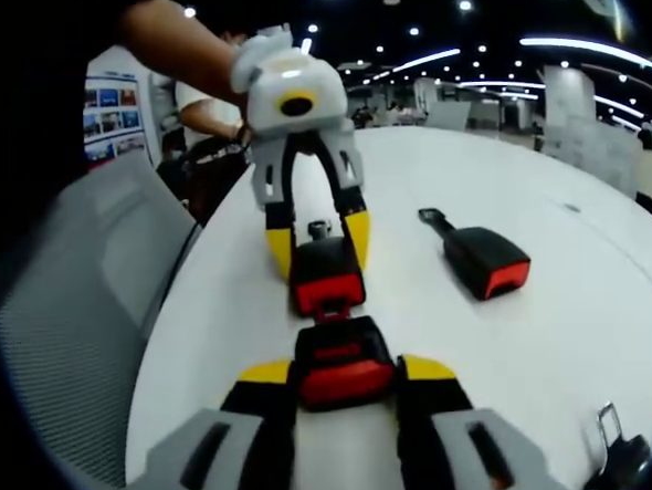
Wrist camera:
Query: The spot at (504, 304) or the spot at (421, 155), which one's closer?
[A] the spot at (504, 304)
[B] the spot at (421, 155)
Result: [A] the spot at (504, 304)
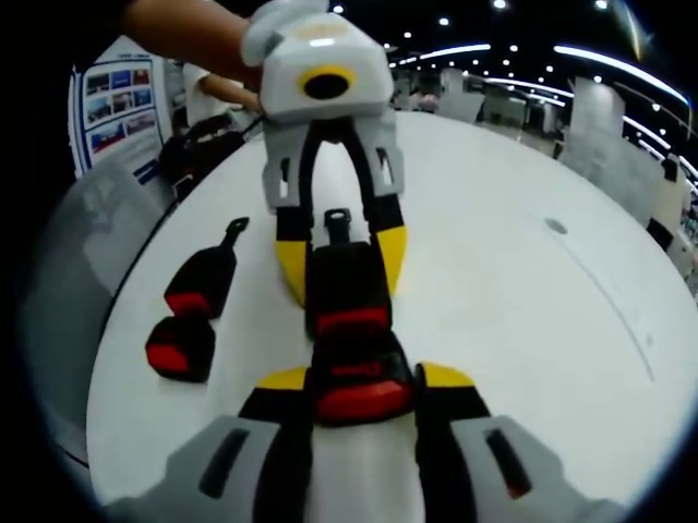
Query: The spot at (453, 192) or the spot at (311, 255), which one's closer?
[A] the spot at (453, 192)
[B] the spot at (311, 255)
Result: [B] the spot at (311, 255)
